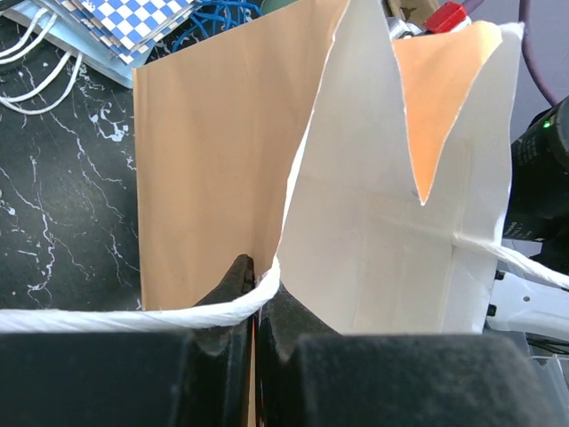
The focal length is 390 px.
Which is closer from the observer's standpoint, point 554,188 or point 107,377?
point 107,377

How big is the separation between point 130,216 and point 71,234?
0.209 feet

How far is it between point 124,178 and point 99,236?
71 millimetres

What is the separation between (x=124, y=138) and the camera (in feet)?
1.417

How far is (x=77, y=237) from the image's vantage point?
15.65 inches

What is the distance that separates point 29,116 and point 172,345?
0.451 m

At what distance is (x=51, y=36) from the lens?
0.383 metres

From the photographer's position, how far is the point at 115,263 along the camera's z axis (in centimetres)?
41.4

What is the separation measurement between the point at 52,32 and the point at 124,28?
0.274 ft

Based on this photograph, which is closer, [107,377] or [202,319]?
[107,377]

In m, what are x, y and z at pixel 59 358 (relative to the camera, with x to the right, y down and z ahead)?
(-0.019, 0.012, 0.031)

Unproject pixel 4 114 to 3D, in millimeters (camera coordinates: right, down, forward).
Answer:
(-288, -102, 374)

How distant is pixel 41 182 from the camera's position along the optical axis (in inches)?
15.16

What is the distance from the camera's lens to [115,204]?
0.420 meters

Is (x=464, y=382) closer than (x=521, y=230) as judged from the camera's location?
Yes

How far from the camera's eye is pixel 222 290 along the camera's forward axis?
104 mm

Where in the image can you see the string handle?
(68, 315)

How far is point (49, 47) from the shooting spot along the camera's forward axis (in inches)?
15.75
